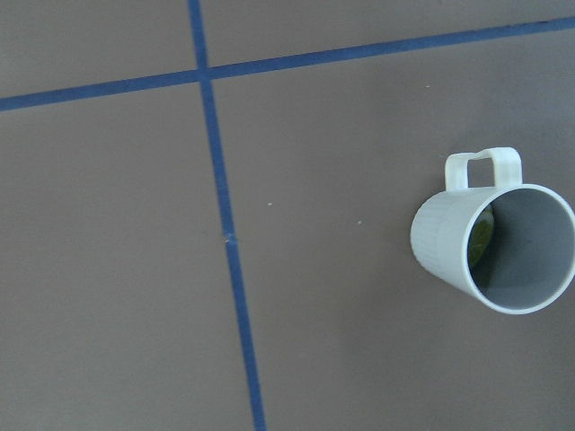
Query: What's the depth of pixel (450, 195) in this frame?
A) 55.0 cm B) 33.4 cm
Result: B)
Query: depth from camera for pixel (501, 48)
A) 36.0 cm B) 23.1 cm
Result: A)
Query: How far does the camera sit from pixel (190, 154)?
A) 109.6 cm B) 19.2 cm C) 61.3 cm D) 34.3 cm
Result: D)
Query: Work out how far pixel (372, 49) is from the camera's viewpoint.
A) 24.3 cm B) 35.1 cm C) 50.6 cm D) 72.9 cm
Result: B)
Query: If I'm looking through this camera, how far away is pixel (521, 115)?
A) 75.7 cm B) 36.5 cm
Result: B)
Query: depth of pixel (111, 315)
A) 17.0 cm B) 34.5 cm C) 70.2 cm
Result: B)
